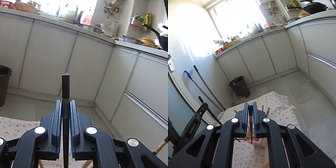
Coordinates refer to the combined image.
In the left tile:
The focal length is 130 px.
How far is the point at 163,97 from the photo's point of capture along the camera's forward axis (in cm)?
71.6

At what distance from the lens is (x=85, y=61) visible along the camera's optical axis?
1.271m

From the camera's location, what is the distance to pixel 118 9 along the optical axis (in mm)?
1691

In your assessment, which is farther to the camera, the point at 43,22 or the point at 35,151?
the point at 43,22

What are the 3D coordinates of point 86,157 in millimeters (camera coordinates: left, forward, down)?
(-3, 72, 44)

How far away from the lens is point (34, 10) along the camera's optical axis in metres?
1.055

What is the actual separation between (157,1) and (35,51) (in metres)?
1.681

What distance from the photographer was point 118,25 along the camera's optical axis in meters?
1.685

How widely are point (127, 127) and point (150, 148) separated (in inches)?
10.80

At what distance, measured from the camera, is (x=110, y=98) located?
1229 mm

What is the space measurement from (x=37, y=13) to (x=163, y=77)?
1.215 m

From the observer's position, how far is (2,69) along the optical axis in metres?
0.976

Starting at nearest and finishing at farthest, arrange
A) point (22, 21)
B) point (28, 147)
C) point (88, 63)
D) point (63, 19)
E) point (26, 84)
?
1. point (28, 147)
2. point (22, 21)
3. point (26, 84)
4. point (88, 63)
5. point (63, 19)

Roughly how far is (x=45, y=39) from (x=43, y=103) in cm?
60.2

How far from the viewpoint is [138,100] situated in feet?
2.971

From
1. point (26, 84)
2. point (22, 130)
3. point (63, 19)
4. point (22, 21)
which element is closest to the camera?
point (22, 130)

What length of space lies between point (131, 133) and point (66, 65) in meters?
0.811

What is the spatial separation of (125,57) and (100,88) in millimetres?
446

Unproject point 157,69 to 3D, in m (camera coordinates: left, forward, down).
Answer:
(-0.490, 0.792, -0.085)

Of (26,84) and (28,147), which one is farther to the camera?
(26,84)

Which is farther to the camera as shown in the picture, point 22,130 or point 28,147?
point 22,130

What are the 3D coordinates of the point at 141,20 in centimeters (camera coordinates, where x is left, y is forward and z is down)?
(-74.7, 143.8, -76.4)

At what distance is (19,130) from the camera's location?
471mm
